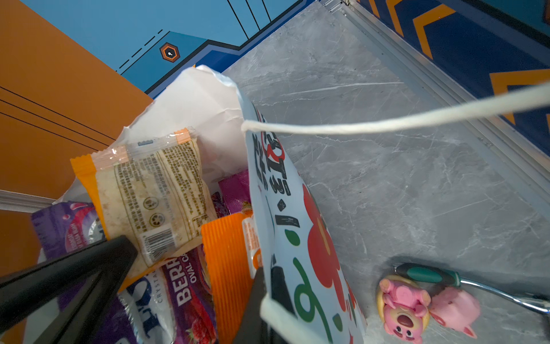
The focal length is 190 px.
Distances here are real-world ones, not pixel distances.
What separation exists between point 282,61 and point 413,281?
0.47 metres

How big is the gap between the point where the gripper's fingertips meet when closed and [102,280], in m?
0.08

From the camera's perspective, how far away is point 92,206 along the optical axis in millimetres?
135

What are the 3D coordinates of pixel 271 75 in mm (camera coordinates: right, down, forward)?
(6, -210, 475)

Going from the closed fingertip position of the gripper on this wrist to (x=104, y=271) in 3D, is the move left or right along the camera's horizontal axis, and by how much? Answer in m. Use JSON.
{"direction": "left", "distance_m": 0.084}

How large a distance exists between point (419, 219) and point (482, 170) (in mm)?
98

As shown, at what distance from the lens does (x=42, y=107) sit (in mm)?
495

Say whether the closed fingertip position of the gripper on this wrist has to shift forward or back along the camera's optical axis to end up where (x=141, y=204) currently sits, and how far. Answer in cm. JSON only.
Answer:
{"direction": "forward", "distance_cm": 2.4}

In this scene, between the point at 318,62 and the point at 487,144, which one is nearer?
the point at 487,144

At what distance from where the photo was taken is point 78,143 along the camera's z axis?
60.4cm

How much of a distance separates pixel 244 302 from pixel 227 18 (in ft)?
1.88

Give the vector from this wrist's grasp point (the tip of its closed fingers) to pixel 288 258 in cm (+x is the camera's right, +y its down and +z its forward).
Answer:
(1.1, -0.8, 0.0)

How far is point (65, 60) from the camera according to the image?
1.440 ft

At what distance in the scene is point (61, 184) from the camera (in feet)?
2.31

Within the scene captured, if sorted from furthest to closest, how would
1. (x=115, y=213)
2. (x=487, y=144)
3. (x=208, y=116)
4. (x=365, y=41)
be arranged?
(x=365, y=41)
(x=487, y=144)
(x=208, y=116)
(x=115, y=213)

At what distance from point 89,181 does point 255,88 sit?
1.364 ft

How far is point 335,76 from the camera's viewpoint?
39.8 cm

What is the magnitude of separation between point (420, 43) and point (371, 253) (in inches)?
15.32

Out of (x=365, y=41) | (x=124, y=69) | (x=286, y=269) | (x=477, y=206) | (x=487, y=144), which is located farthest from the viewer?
(x=124, y=69)

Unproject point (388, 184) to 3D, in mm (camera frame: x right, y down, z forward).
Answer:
(182, 26, 294)

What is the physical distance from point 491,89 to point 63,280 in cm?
50.8

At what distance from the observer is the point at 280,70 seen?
468mm

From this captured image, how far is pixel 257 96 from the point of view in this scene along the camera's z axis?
470mm

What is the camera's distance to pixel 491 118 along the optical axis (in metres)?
0.30

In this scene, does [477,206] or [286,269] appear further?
[477,206]

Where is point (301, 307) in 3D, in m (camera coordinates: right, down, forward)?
(0.015, 0.058, 0.085)

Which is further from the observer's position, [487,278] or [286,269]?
[487,278]
